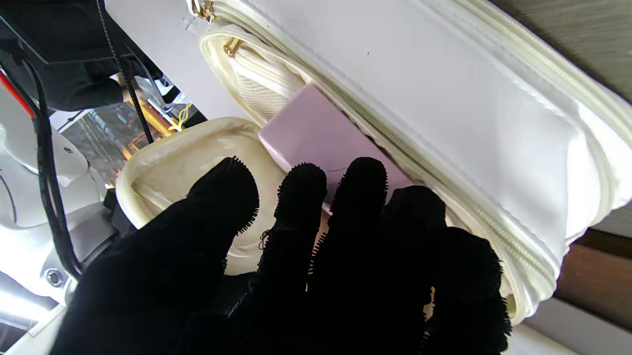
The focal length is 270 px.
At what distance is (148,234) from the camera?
0.065 meters

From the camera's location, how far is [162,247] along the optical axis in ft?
0.208

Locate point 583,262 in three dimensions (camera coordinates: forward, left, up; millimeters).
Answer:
(196, -202, -55)

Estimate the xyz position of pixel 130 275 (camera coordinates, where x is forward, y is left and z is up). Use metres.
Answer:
(0.058, 0.038, -0.019)

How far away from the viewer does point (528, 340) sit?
378 millimetres

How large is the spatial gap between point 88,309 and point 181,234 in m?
0.022

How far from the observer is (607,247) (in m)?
0.175

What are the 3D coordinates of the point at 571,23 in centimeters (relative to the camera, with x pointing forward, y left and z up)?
(10.7, -10.6, 6.7)

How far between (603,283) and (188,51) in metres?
0.623

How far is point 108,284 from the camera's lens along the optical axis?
0.056 meters

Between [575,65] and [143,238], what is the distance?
0.177 m

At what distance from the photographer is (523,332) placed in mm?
388

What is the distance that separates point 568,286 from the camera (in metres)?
0.233

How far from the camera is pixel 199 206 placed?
2.91 inches

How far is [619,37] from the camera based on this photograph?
0.101 metres
